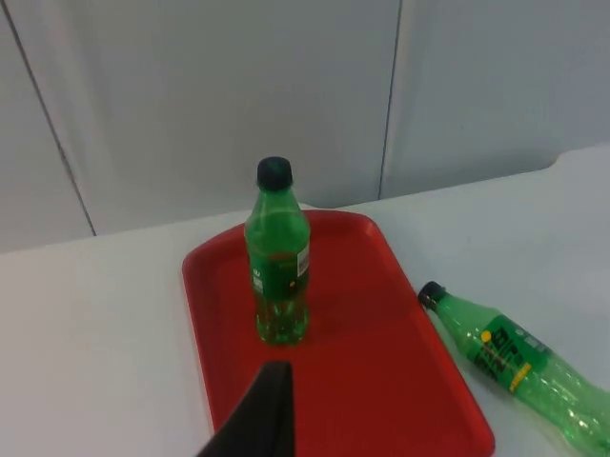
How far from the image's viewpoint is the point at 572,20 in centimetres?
72.2

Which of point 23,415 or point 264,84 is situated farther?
point 264,84

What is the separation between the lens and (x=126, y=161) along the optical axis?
0.689m

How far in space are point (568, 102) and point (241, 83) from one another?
46.9 cm

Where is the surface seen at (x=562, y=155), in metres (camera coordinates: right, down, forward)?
(0.383, -0.126, 0.890)

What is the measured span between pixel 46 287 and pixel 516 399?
1.786 ft

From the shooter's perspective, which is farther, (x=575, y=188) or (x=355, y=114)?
(x=575, y=188)

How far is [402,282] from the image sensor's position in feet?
2.289

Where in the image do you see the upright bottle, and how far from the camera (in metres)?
[278, 257], 0.525 metres

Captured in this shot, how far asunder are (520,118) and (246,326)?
48.0cm

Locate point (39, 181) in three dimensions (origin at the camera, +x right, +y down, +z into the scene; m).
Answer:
(-0.309, -0.067, 0.676)

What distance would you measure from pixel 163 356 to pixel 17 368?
0.496 ft

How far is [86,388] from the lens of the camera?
0.608 metres

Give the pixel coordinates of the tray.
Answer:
(381, 381)

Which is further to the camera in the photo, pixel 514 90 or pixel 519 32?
pixel 514 90

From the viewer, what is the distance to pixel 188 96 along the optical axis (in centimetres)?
65.0

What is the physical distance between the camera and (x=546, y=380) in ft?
1.835

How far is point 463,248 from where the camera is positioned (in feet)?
2.467

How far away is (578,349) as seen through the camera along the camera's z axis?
0.647m
